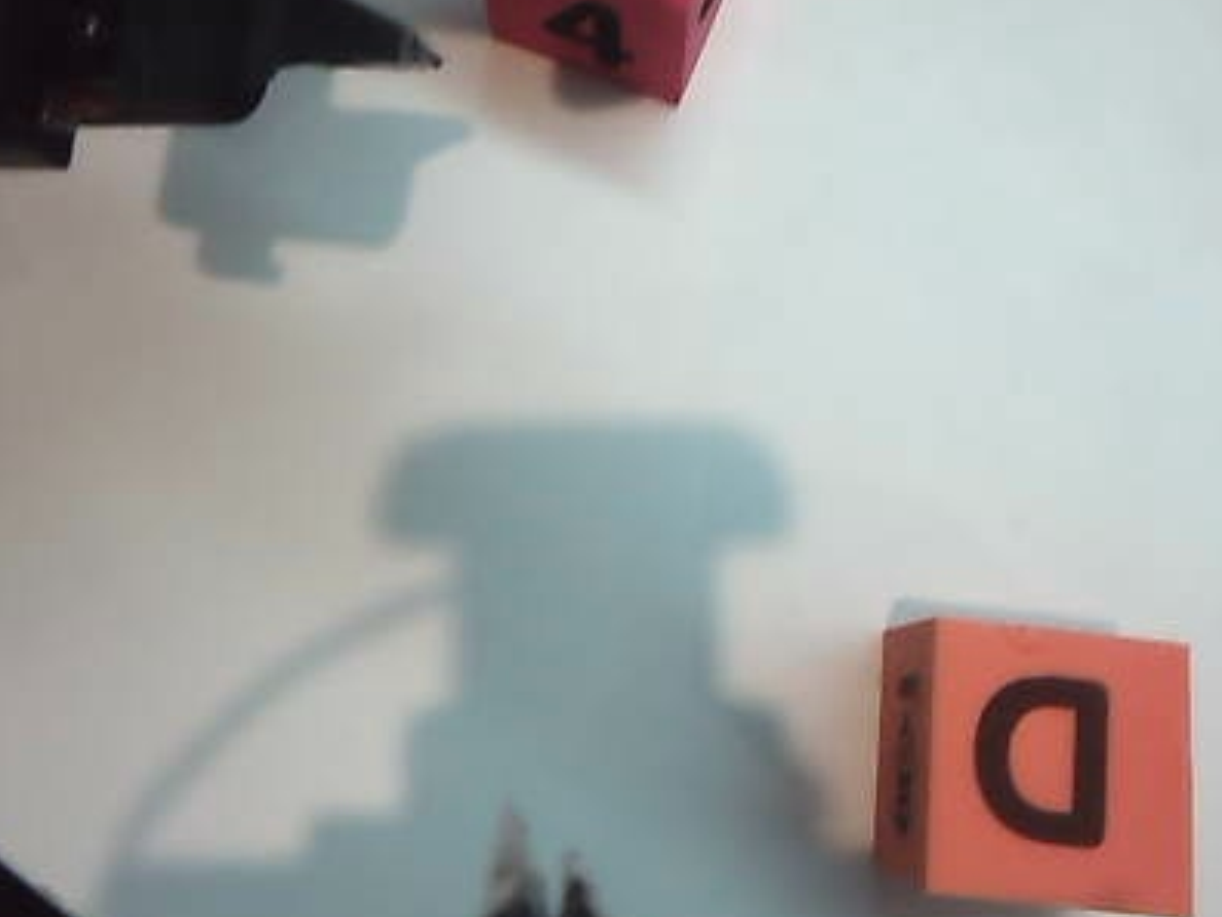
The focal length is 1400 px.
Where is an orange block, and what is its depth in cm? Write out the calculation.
Pixel: (1035, 742)
Edge pixels: (1026, 899), (1052, 628)
Apparent size = sqrt((1052 - 1026)^2 + (899 - 628)^2) = 272 px
Real size ≈ 5.0 cm
Depth = focal length * real size / apparent size = 1400 * 5.0 / 272 = 25.7 cm
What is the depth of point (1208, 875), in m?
0.312
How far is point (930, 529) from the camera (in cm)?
32.7
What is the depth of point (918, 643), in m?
0.285
